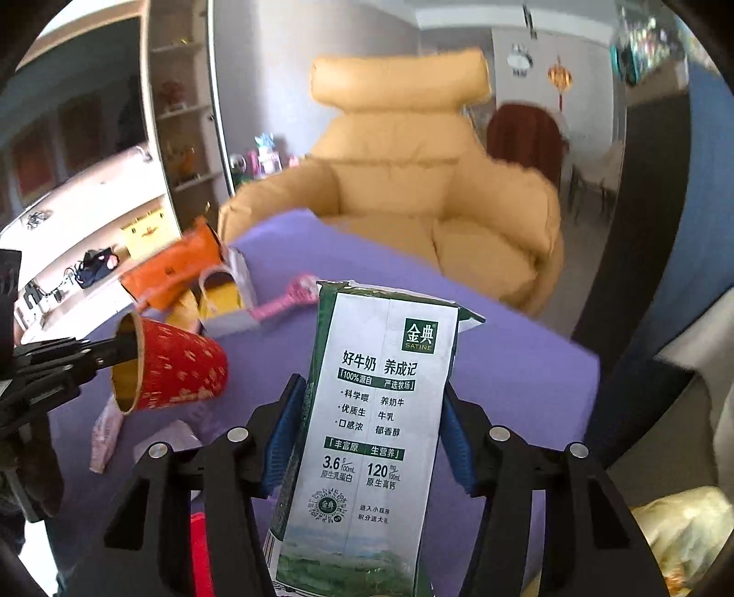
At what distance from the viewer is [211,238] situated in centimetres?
26.3

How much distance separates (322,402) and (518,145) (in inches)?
75.55

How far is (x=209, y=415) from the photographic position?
0.204 meters

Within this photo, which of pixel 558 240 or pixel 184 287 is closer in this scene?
pixel 184 287

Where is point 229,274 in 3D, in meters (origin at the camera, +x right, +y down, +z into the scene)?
(-0.163, -0.041, 0.306)

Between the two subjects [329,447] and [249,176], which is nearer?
[329,447]

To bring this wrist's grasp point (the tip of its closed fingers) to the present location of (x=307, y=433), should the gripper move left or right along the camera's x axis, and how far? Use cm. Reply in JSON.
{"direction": "left", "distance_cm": 2.3}

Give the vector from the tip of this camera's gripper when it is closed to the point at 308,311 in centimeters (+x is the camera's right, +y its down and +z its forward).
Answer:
(-6.5, -3.5, 17.6)

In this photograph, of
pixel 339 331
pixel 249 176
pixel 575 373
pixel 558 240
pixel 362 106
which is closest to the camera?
pixel 339 331

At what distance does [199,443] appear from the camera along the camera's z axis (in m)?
0.182

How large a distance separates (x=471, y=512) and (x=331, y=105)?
1151 millimetres

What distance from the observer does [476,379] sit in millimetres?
225

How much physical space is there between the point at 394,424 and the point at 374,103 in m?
1.015

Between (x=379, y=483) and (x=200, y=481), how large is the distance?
0.058 m

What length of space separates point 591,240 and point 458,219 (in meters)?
1.999

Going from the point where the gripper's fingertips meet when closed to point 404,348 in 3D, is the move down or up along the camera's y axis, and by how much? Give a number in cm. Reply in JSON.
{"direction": "up", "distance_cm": 2.2}

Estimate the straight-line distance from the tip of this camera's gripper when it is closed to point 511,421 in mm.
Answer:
136

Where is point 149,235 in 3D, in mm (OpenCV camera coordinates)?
(-1310, -445, 1288)

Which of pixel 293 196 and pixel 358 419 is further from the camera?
pixel 293 196

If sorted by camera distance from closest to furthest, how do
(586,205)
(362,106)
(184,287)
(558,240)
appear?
1. (184,287)
2. (558,240)
3. (362,106)
4. (586,205)

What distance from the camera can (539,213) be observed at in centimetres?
39.7

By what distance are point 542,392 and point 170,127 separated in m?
2.048

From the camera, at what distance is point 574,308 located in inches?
45.30

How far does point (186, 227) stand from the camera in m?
1.541

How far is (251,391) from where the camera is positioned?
0.742 feet

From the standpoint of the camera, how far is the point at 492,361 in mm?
238

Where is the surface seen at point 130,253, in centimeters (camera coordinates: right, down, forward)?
(-143.3, -34.3, 124.3)
